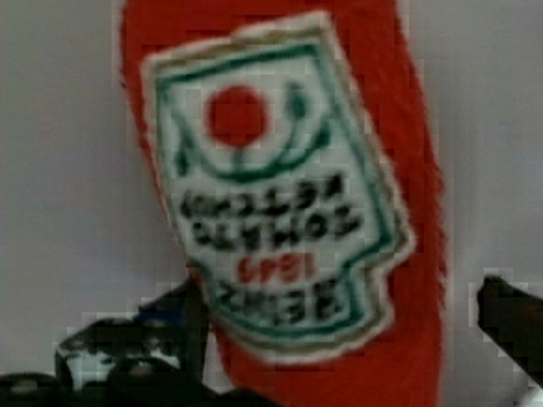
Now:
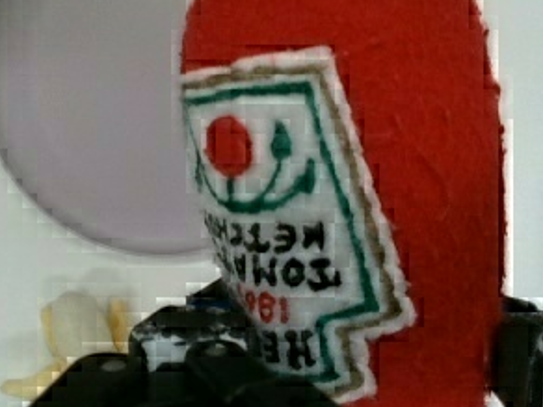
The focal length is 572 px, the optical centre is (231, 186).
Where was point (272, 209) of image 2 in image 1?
moved
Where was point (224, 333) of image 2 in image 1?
on the gripper
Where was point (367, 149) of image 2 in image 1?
moved
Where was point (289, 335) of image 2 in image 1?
moved
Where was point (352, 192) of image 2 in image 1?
moved
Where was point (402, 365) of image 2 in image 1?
moved
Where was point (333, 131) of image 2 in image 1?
moved
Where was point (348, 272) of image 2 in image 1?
moved
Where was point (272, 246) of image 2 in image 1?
moved
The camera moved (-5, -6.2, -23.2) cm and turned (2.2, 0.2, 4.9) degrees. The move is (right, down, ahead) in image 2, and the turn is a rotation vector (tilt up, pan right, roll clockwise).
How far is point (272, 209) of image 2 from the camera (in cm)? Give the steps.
In image 1: it moved, so can't triangulate
Depth by eye ≈ 12.0 cm
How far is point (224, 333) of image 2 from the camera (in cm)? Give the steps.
In image 1: it moves with the camera, so can't triangulate
Depth by eye ≈ 12.0 cm
